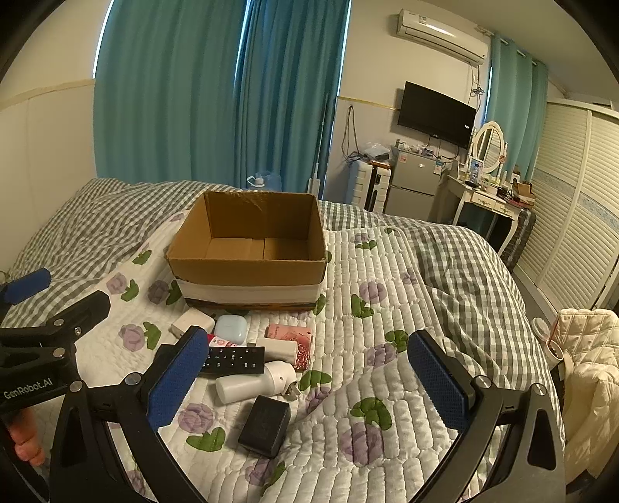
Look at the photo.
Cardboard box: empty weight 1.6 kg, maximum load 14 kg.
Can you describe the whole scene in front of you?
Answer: You are looking at a bed with a floral quilt and checked bedding, where an open cardboard box sits behind a small pile of assorted items. Gripper jaws with blue pads reach in from the lower part of the view. Behind the bed are teal curtains, a small fridge, a dressing table with a mirror and a white louvred wardrobe.
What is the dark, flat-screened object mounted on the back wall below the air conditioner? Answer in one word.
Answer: Television
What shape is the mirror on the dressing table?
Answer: The mirror is oval.
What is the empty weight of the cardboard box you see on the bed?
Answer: The cardboard box has an empty weight of 1.6 kg.
Depth ordering question: the black remote at pixel x=236, y=359 in front of point x=170, y=283 relative to the camera? Answer yes or no.
Answer: yes
